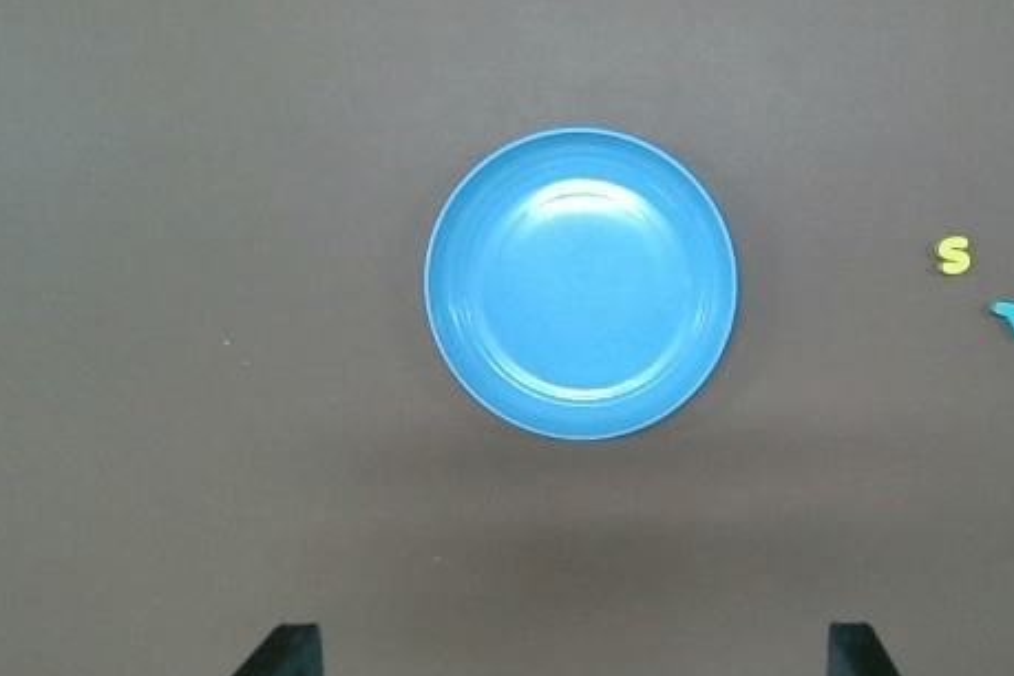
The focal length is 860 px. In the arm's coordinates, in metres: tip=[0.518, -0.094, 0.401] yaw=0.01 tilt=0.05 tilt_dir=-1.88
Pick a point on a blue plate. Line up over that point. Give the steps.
Blue plate: at (584, 283)
Going straight down, the gripper lands at: (625, 333)
Error right in the image ~ -0.026 m
Error up in the image ~ 0.033 m
Image right, in the arm's axes = (cos(yaw), sin(yaw)) = (cos(0.01), sin(0.01)) = (1.000, 0.010)
Image up, in the arm's axes = (-sin(yaw), cos(yaw)) = (-0.010, 1.000)
Move = error right * image right + error up * image up = -0.026 * (1.000, 0.010) + 0.033 * (-0.010, 1.000) = (-0.026, 0.033) m
Target = tip + move = (0.518, -0.094) + (-0.026, 0.033) = (0.492, -0.061) m
Distance to move = sqrt((-0.026)**2 + 0.033**2) = 0.042 m
Lined up already (within 0.02 m)? 0.042 >= 0.02, so no
